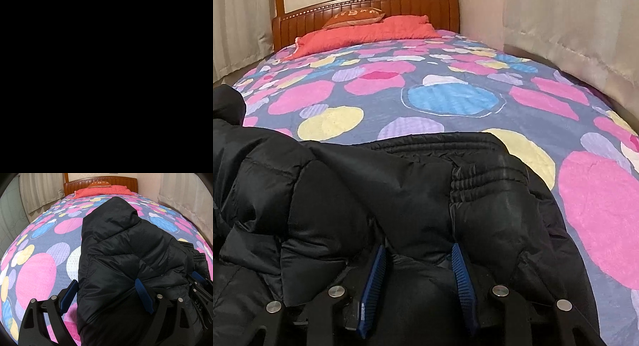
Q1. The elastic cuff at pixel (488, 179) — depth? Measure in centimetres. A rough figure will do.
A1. 11 cm

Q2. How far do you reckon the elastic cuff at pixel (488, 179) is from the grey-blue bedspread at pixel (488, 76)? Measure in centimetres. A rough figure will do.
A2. 40 cm

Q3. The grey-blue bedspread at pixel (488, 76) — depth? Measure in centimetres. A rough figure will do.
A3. 42 cm

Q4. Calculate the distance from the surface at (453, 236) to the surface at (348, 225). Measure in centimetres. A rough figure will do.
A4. 6 cm

